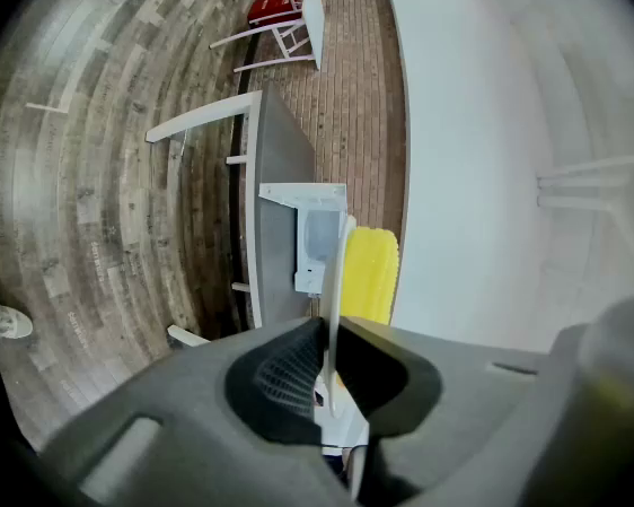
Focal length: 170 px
Q: Which would the camera see as farther away: pixel x=359, y=181 or pixel x=284, y=234?
A: Pixel x=359, y=181.
Q: Tell me the distance from the viewpoint to pixel x=313, y=81. [centimeters] Round it.
A: 98 cm.
Q: Pixel x=396, y=207: more than 50 cm from the lens or not? Reply YES or NO.
A: YES.
Q: In three-dimensional space, how far apart are pixel x=372, y=178 and pixel x=396, y=139? [centimeters] Round it.
A: 36 cm.
